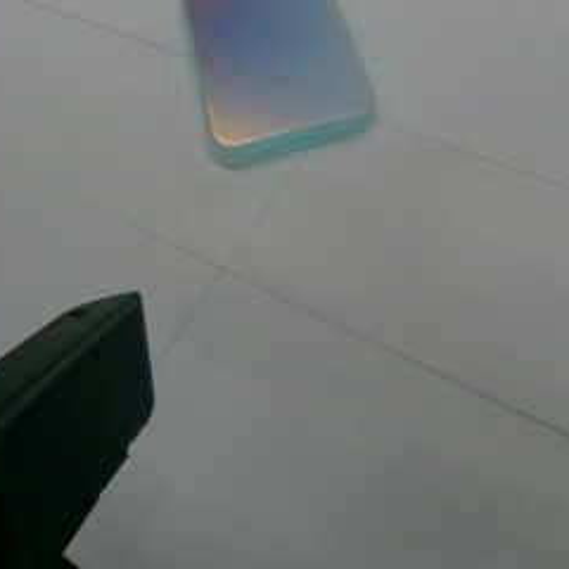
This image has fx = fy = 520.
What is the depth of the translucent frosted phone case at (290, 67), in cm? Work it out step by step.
True size ≈ 7.3 cm
Edge pixels: (203, 85), (356, 54)
Size in pixels = √((356 − 203)² + (85 − 54)²) = 156 px
Depth = focal length × true size ÷ size in pixels = 520 × 7.3 ÷ 156 = 24.3 cm
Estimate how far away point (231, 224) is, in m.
0.21
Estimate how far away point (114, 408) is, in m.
0.08
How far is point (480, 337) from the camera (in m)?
0.18
